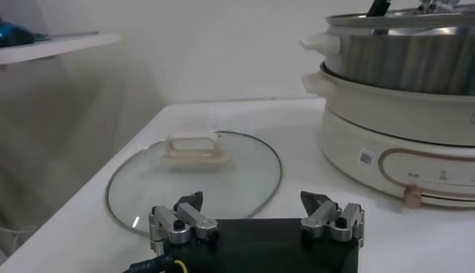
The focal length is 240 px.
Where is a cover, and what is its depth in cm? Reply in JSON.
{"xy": [194, 179], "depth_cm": 39.7}
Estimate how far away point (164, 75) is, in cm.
71.5
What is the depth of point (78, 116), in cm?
79.2
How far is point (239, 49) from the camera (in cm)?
66.8
